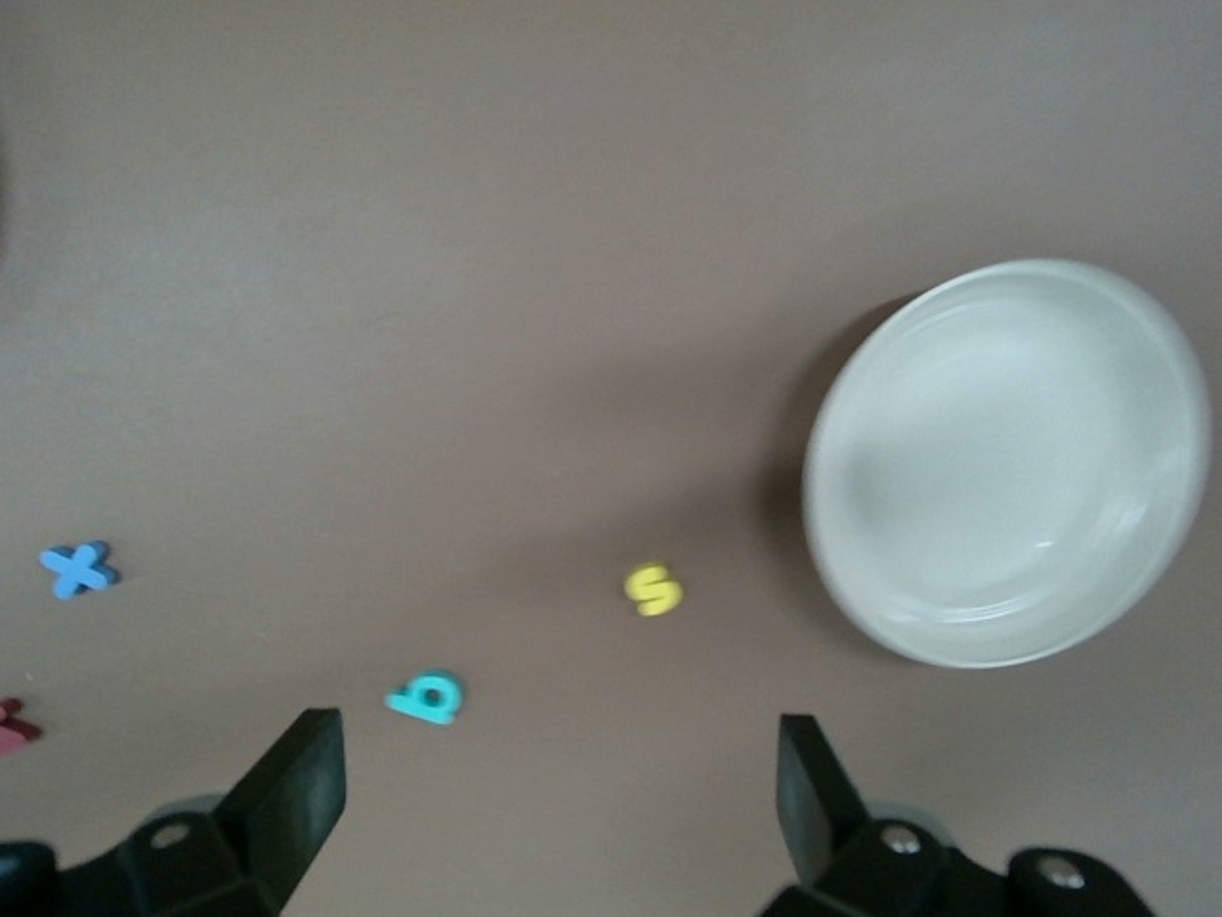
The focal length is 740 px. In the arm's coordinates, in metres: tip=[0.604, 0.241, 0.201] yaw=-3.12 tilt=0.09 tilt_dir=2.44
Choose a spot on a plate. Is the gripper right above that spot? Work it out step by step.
Plate: at (1007, 457)
Going straight down, the gripper lands at: (561, 512)
Error right in the picture ≈ 0.225 m
Error up in the picture ≈ 0.021 m
Picture right, in the arm's axes = (cos(yaw), sin(yaw)) = (cos(-3.12), sin(-3.12)) = (-1.000, -0.022)
Picture up, in the arm's axes = (-sin(yaw), cos(yaw)) = (0.022, -1.000)
Move = error right * picture right + error up * picture up = 0.225 * (-1.000, -0.022) + 0.021 * (0.022, -1.000) = (-0.225, -0.026) m
New position = tip + move = (0.604, 0.241) + (-0.225, -0.026) = (0.379, 0.215) m
Length of the move = sqrt((-0.225)^2 + (-0.026)^2) = 0.226 m
Lined up (within 0.02 m)? 0.226 >= 0.02, so no
